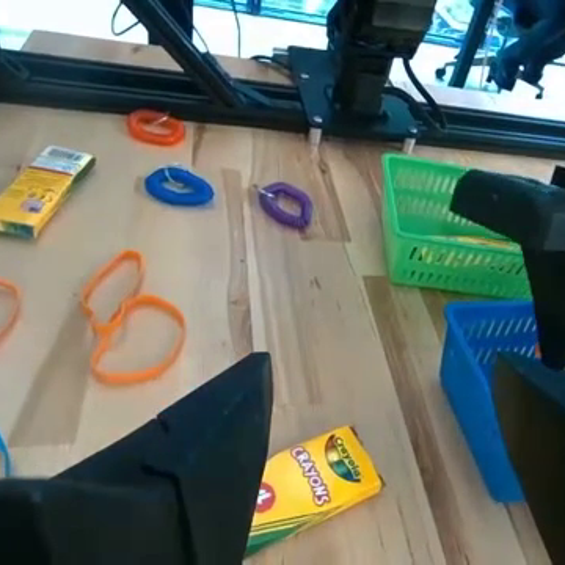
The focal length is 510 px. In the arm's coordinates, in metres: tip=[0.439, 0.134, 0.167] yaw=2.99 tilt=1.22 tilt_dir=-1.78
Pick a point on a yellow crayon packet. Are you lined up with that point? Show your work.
Yellow crayon packet: pixel (322, 477)
Where the gripper would land, going straight down: below the picture
Error right in the picture ≈ 0.002 m
Error up in the picture ≈ 0.060 m
Picture right, in the arm's axes = (cos(yaw), sin(yaw)) = (cos(2.99), sin(2.99)) = (-0.989, 0.151)
Picture up, in the arm's axes = (-sin(yaw), cos(yaw)) = (-0.151, -0.989)
Move = error right × picture right + error up × picture up = 0.002 × (-0.989, 0.151) + 0.060 × (-0.151, -0.989) = (-0.011, -0.059) m
New position = tip + move = (0.439, 0.134) + (-0.011, -0.059) = (0.428, 0.075) m
Length of the move = √((-0.011)² + (-0.059)²) = 0.060 m
Lined up (within 0.02 m)? 0.060 ≥ 0.02, so no
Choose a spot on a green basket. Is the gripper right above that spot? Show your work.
Green basket: pixel (437, 261)
Where the gripper would land, going straight down: below the picture
Error right in the picture ≈ 0.081 m
Error up in the picture ≈ 0.230 m
Picture right, in the arm's axes = (cos(yaw), sin(yaw)) = (cos(2.99), sin(2.99)) = (-0.989, 0.151)
Picture up, in the arm's axes = (-sin(yaw), cos(yaw)) = (-0.151, -0.989)
Move = error right × picture right + error up × picture up = 0.081 × (-0.989, 0.151) + 0.230 × (-0.151, -0.989) = (-0.115, -0.215) m
New position = tip + move = (0.439, 0.134) + (-0.115, -0.215) = (0.324, -0.081) m
Length of the move = √((-0.115)² + (-0.215)²) = 0.244 m
Lined up (within 0.02 m)? 0.244 ≥ 0.02, so no
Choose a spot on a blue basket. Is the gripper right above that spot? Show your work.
Blue basket: pixel (488, 327)
Where the gripper would land, going straight down: below the picture
Error right in the picture ≈ 0.103 m
Error up in the picture ≈ 0.157 m
Picture right, in the arm's axes = (cos(yaw), sin(yaw)) = (cos(2.99), sin(2.99)) = (-0.989, 0.151)
Picture up, in the arm's axes = (-sin(yaw), cos(yaw)) = (-0.151, -0.989)
Move = error right × picture right + error up × picture up = 0.103 × (-0.989, 0.151) + 0.157 × (-0.151, -0.989) = (-0.126, -0.140) m
New position = tip + move = (0.439, 0.134) + (-0.126, -0.140) = (0.313, -0.006) m
Length of the move = √((-0.126)² + (-0.140)²) = 0.188 m
Lined up (within 0.02 m)? 0.188 ≥ 0.02, so no
